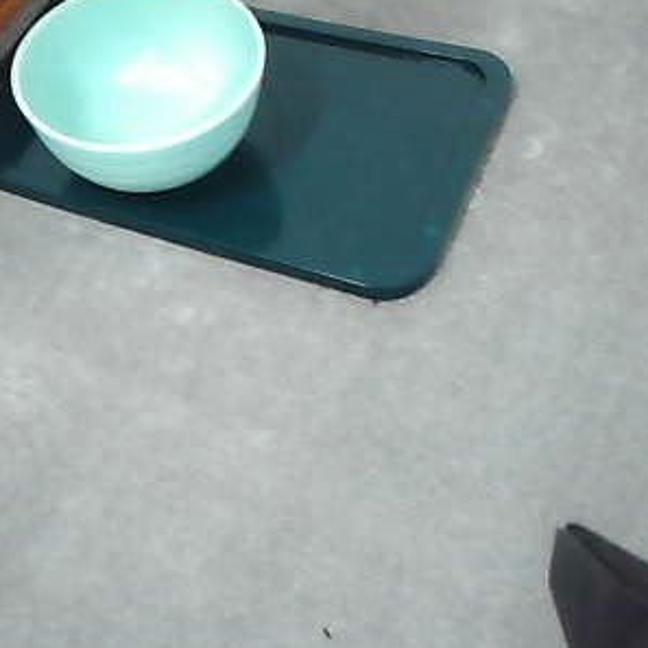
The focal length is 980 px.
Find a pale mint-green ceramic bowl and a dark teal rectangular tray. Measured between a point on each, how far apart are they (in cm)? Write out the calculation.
Pale mint-green ceramic bowl: at (136, 79), depth ≈ 51.1 cm
Dark teal rectangular tray: at (343, 184), depth ≈ 47.7 cm
Offset across the image ≈ 11.8 cm
Depth offset = 51.1 − 47.7 = 3.4 cm
Total distance = √(offset across the image² + depth offset²) = √(11.8² + 3.4²) = 12.3 cm
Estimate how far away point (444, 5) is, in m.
0.545
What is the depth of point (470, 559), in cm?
36.8
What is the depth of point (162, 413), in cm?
42.1
